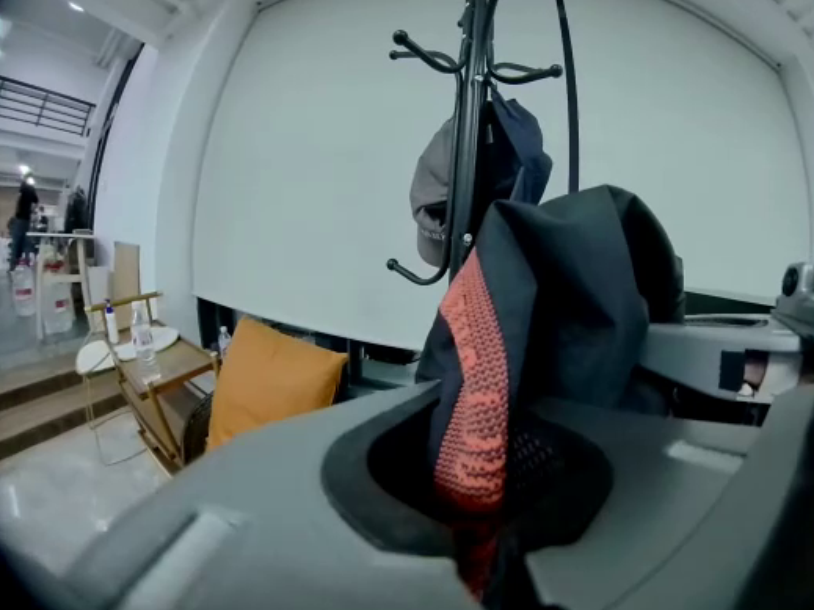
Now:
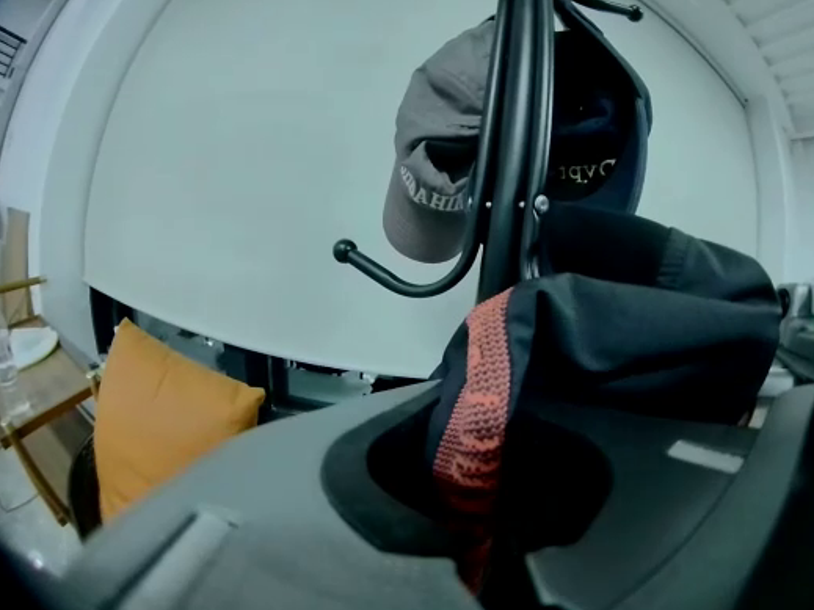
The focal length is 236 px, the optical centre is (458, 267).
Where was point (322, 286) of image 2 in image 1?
[382, 285]
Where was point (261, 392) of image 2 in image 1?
[345, 355]
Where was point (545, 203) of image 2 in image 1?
[469, 236]
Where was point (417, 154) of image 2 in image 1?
[421, 214]
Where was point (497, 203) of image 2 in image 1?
[453, 238]
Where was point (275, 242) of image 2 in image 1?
[352, 258]
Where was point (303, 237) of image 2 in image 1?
[371, 254]
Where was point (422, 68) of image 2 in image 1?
[422, 156]
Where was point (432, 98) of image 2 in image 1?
[428, 176]
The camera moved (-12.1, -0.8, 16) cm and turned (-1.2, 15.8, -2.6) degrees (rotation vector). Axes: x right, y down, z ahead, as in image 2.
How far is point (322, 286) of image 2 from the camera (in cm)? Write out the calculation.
Match in image 1: (382, 285)
Lens distortion: too large to triangulate
Depth ≈ 48.0 cm
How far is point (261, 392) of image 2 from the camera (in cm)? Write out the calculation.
Match in image 1: (345, 355)
Lens distortion: too large to triangulate
Depth ≈ 29.8 cm
